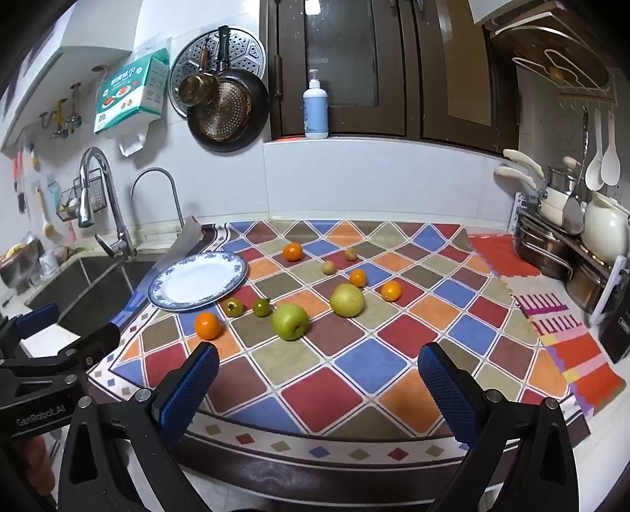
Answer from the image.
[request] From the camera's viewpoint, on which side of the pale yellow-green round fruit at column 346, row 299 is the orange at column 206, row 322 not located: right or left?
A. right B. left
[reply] A. right
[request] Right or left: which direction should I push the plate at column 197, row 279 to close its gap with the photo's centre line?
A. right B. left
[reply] A. right
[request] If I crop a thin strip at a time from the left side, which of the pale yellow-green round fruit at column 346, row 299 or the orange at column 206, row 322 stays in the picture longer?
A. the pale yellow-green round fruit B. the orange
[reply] A. the pale yellow-green round fruit
